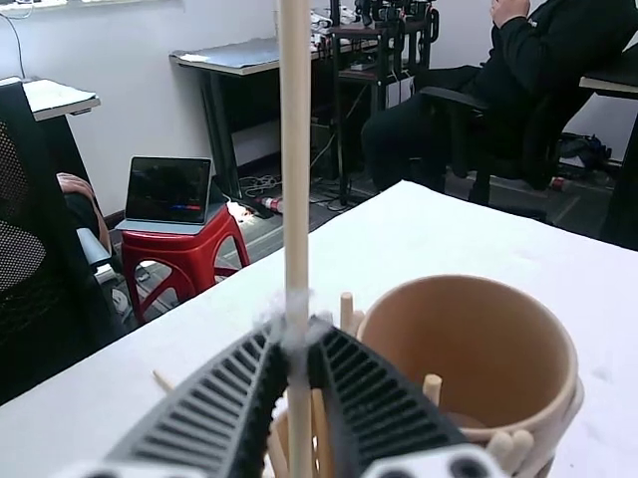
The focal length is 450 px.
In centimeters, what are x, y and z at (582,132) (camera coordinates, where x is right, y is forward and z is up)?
(148.8, 255.8, 60.8)

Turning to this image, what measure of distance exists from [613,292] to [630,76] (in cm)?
114.9

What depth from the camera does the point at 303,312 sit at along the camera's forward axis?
0.118 metres

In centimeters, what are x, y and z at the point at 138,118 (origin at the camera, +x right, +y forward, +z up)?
(-90.9, 225.4, 61.0)

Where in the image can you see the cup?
(478, 349)

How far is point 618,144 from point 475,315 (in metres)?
2.797

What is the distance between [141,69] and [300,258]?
2.408 meters

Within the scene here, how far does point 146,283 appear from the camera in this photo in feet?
6.054

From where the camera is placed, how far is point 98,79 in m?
2.086

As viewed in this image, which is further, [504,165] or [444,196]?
[504,165]

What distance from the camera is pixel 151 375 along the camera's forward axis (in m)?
0.403

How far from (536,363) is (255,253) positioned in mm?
1944

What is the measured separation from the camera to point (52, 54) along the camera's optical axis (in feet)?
6.354

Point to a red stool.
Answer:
(184, 254)

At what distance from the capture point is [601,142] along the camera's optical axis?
250.2 centimetres

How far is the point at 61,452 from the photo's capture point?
1.131 ft

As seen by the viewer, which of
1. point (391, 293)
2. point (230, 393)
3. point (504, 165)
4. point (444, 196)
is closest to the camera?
point (230, 393)

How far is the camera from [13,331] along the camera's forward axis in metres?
0.590

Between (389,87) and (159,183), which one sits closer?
(159,183)
